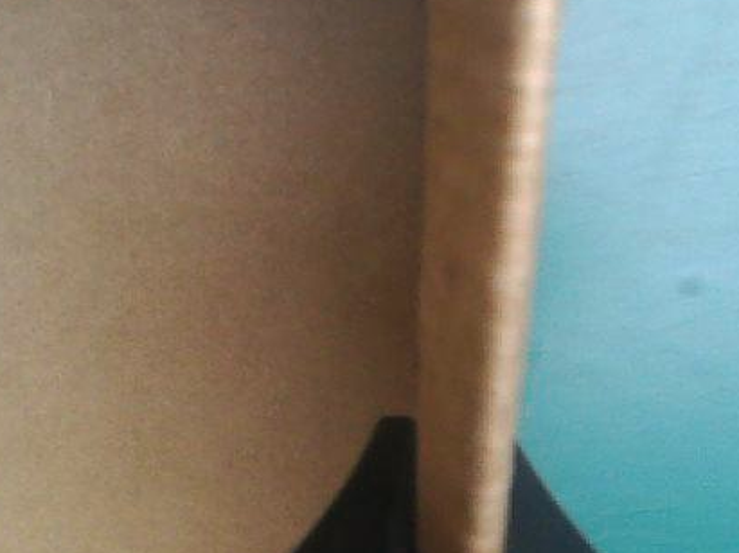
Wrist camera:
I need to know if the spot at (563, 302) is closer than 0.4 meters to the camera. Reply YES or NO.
YES
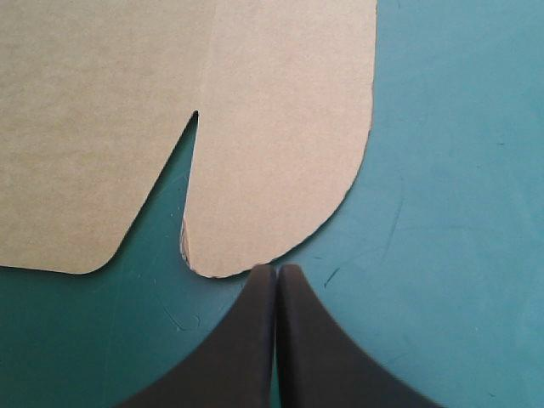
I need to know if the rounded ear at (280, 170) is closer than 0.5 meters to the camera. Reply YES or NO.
YES
